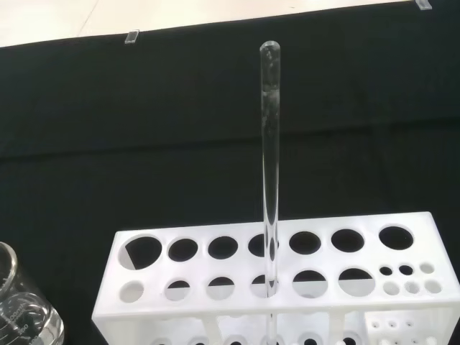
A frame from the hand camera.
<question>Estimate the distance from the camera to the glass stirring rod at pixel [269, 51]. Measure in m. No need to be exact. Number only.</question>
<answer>0.18</answer>
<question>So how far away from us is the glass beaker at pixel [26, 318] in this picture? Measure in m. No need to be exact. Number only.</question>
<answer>0.33</answer>
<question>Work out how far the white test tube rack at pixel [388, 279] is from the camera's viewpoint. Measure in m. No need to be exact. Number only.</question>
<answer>0.27</answer>
